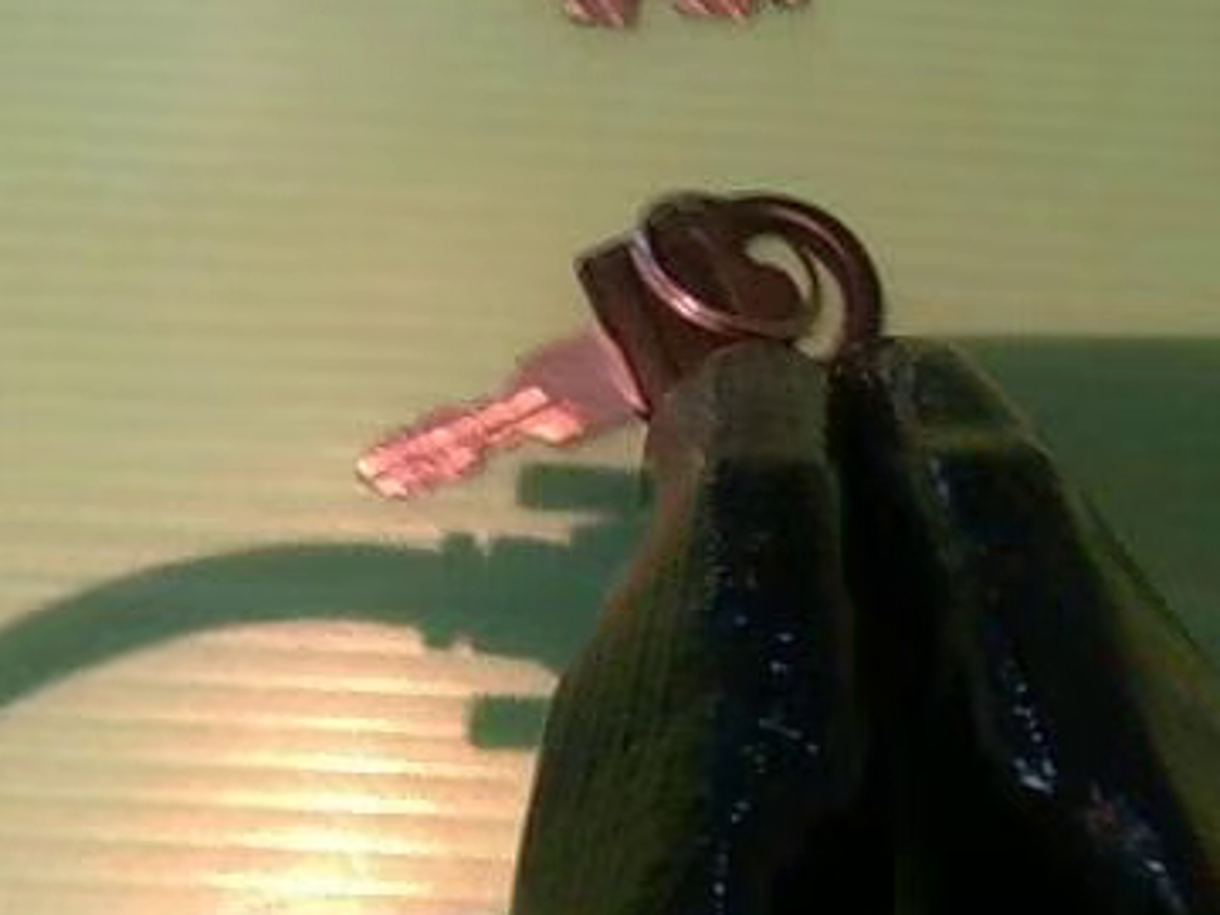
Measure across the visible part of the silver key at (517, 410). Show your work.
Physical size ≈ 2.3 cm
Edge pixels: (359, 474), (623, 368)
Size in pixels = √((623 - 359)² + (474 - 368)²) = 284 px
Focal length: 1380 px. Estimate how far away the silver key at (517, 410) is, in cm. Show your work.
Distance = focal length · physical size / size in pixels = 1380 · 2.3 / 284 = 11.2 cm
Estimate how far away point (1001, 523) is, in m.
0.070
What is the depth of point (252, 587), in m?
0.107
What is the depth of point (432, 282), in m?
0.116
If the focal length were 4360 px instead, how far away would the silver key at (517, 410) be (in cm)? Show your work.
Distance = focal length · physical size / size in pixels = 4360 · 2.3 / 284 = 35.3 cm
